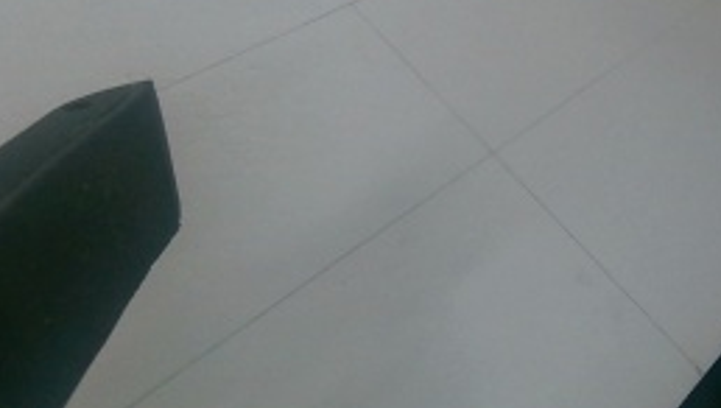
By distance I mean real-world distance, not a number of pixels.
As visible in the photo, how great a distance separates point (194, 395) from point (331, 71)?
0.421ft

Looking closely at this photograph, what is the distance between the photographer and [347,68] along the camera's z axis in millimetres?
246

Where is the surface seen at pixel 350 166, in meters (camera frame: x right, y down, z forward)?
(-0.003, -0.014, 0.226)

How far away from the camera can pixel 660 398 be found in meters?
0.20

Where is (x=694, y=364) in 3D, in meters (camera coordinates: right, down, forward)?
(0.116, 0.056, 0.201)

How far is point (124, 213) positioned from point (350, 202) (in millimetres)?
141

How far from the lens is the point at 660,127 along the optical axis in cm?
24.7

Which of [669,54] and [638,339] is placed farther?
[669,54]

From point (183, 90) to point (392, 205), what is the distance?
0.295 feet

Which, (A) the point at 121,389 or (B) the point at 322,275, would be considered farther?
(B) the point at 322,275

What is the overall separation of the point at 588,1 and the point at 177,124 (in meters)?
0.20

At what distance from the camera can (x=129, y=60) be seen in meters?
0.24

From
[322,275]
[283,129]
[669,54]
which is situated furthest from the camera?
[669,54]

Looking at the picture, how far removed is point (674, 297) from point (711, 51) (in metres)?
0.14

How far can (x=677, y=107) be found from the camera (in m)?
0.25

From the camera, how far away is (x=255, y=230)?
0.21m

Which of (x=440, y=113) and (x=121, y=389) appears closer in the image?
(x=121, y=389)

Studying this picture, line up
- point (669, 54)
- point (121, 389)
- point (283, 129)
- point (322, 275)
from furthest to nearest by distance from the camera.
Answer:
1. point (669, 54)
2. point (283, 129)
3. point (322, 275)
4. point (121, 389)

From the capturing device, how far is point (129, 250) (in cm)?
8.2

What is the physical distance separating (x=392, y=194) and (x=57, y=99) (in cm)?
12.3

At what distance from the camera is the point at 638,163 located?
0.780ft

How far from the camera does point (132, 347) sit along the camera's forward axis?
0.628ft

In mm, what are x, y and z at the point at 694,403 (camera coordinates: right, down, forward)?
(112, 67, 195)
